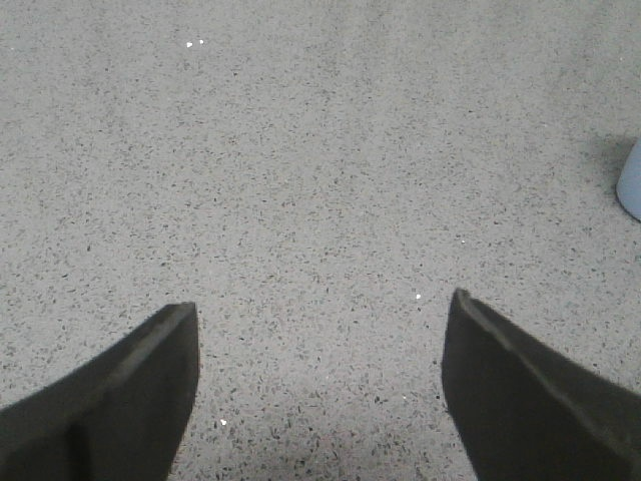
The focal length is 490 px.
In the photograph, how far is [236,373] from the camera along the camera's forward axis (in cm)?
27.1

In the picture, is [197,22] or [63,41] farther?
[197,22]

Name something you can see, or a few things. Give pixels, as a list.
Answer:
- cup (631, 180)

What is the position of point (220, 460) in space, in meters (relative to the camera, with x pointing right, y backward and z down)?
(-0.050, -0.245, 0.120)

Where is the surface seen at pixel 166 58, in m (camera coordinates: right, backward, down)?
(-0.136, -0.434, -0.140)

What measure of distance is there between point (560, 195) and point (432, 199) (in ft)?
0.322

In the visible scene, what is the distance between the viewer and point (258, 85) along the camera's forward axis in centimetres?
42.1

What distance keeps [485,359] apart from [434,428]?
0.187 metres

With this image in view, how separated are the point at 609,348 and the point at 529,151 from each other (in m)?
0.164

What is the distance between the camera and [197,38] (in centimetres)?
45.5

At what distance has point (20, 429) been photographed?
2.51 inches

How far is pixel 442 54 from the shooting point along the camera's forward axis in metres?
0.468

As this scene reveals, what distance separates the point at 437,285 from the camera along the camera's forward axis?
0.314 meters

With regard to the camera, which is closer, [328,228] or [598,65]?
[328,228]

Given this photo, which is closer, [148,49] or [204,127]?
[204,127]

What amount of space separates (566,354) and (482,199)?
11.9 centimetres

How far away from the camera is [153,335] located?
0.095 metres

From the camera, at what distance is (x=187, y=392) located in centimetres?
10.7
